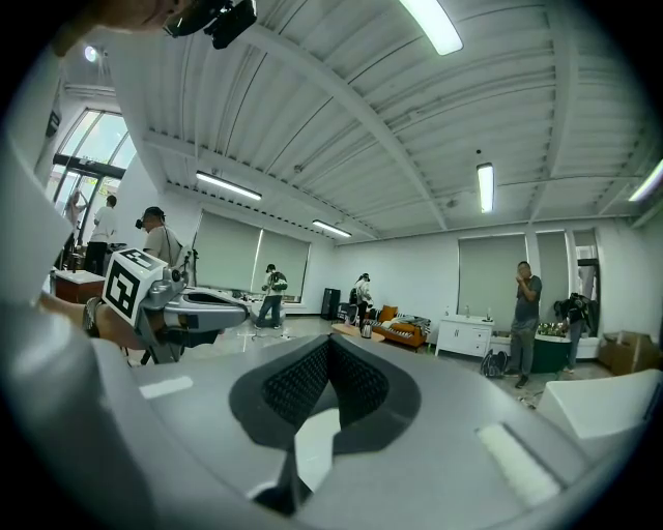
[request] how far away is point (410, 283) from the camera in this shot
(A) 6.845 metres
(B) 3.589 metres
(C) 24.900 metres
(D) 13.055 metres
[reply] (B)
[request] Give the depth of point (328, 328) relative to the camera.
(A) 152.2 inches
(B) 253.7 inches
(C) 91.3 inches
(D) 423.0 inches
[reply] (A)
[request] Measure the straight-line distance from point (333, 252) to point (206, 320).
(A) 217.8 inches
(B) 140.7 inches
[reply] (A)
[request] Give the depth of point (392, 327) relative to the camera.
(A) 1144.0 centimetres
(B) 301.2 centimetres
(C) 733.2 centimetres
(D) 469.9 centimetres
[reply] (B)
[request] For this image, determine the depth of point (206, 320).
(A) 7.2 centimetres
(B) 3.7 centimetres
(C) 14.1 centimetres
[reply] (C)
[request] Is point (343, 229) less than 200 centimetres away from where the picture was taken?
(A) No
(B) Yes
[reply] (A)
